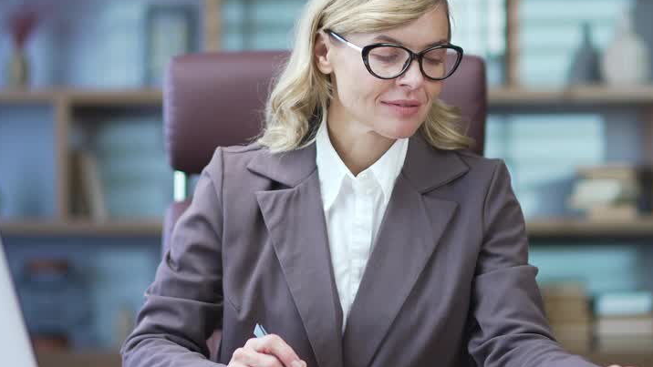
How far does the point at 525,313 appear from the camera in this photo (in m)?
1.58

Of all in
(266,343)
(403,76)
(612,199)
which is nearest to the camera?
(266,343)

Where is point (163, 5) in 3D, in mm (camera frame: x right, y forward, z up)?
(-494, 3692, 540)

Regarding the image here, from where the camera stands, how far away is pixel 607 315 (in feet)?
11.4

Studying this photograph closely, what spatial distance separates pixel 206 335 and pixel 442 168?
16.2 inches

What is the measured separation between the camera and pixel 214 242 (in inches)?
66.2

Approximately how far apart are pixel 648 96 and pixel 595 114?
0.78 ft

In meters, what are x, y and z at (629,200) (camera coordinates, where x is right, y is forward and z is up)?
(0.87, 3.50, -0.05)

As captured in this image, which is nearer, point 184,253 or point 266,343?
point 266,343

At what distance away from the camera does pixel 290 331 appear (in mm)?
1652

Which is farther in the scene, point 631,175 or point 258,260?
point 631,175

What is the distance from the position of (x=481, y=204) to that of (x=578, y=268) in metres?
2.08

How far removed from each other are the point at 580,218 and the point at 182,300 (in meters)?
2.18

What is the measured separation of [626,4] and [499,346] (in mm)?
2397

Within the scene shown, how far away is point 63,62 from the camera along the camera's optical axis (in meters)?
3.72

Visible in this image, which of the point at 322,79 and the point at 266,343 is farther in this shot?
the point at 322,79

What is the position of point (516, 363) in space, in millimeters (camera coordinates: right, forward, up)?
(223, 1427, -212)

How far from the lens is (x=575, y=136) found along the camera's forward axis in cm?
371

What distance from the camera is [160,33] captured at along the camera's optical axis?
3.64 meters

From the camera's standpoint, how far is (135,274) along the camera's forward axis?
12.2ft

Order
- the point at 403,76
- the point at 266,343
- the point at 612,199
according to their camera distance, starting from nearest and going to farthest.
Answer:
1. the point at 266,343
2. the point at 403,76
3. the point at 612,199

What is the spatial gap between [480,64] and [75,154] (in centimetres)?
192

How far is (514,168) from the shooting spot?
369 centimetres
